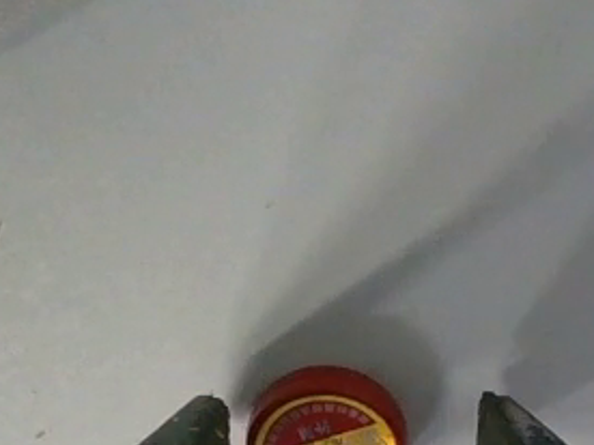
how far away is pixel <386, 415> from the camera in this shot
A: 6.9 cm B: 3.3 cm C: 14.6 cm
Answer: C
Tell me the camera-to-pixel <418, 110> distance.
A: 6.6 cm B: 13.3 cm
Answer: B
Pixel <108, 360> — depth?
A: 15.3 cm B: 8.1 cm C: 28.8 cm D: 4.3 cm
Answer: A
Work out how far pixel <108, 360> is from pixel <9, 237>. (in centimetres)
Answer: 2.5 cm.
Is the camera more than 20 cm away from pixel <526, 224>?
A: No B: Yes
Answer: A
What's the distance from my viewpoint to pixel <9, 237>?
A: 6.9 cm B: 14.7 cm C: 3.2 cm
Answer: B
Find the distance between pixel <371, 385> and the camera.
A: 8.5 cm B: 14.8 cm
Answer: B
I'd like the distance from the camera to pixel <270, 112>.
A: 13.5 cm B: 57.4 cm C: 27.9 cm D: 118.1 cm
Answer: A
